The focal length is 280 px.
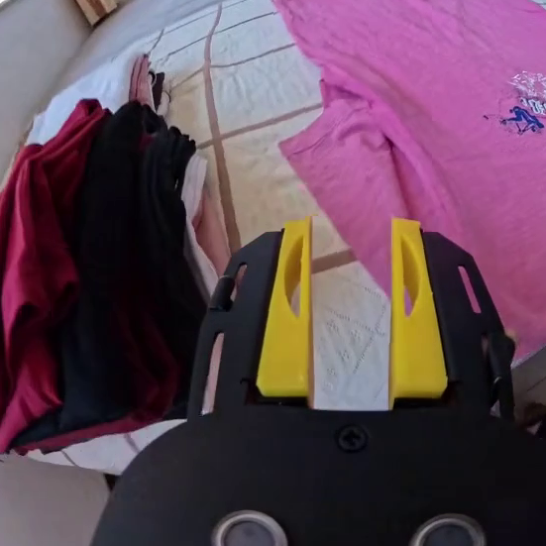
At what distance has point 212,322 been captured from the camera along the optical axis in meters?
0.086

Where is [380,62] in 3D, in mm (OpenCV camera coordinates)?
(135, -288, 290)

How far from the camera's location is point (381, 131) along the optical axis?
0.771ft

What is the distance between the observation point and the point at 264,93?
339 mm

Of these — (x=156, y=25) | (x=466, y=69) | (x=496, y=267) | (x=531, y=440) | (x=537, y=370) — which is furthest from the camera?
(x=156, y=25)

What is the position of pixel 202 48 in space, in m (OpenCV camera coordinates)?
(-0.178, -0.455, 0.462)

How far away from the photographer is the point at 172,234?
0.617ft

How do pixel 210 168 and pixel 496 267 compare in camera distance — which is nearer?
pixel 496 267

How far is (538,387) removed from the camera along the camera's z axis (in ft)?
1.696

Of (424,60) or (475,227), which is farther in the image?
(424,60)

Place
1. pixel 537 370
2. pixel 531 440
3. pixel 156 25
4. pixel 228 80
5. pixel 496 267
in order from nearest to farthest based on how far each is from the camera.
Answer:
pixel 531 440
pixel 496 267
pixel 228 80
pixel 537 370
pixel 156 25

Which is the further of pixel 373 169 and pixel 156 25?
pixel 156 25

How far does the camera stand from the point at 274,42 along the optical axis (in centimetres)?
38.9

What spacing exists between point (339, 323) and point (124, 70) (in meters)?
0.458

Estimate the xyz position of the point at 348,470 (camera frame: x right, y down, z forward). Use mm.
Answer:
(12, 39, 46)

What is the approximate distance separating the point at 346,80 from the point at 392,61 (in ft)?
0.401

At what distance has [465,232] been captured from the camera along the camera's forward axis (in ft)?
0.645

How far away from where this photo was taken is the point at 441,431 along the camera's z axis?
0.046 metres

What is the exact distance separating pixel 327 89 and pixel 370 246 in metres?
0.213

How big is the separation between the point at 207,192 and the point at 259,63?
0.846ft

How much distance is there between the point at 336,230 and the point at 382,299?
7.4 centimetres

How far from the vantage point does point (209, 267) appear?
0.212 m

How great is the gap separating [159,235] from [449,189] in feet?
0.781
